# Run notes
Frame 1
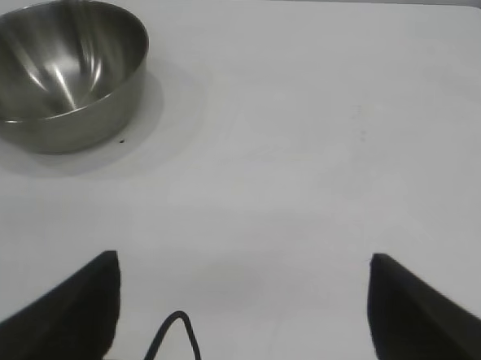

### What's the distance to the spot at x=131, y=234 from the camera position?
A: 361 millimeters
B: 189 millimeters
A

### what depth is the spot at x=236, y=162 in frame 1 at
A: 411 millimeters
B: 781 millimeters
A

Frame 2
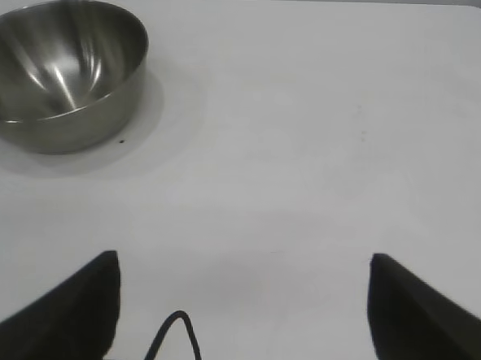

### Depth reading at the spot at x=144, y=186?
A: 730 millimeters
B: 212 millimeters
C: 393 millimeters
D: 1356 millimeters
C

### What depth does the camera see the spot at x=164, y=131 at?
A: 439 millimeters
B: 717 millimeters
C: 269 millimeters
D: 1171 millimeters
A

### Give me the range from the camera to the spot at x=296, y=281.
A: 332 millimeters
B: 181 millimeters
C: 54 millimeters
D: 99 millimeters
A

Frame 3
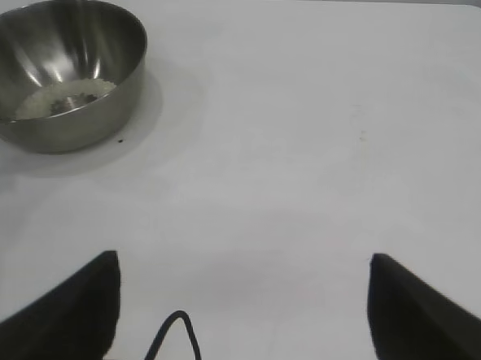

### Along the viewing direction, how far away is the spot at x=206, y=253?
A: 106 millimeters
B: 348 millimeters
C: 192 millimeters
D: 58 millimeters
B

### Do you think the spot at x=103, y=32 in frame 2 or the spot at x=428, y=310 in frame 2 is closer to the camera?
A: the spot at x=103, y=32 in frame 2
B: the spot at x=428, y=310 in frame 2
B

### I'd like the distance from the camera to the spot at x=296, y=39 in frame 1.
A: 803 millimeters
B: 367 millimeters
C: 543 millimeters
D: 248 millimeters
C

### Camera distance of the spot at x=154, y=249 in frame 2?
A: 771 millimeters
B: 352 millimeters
B

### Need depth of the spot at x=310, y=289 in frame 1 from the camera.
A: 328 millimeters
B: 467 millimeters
A

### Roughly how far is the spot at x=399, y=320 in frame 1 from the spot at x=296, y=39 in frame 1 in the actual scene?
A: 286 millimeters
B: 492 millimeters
B

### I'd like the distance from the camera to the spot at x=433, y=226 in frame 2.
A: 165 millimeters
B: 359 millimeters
B

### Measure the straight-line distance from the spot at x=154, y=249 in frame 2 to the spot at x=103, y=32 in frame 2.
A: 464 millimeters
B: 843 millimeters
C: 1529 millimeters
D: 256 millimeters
D

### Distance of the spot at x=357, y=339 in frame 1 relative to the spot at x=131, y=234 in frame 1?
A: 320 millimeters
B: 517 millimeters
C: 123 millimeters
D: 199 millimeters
D

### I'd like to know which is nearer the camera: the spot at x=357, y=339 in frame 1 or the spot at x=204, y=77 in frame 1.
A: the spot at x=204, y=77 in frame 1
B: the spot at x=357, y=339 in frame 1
B

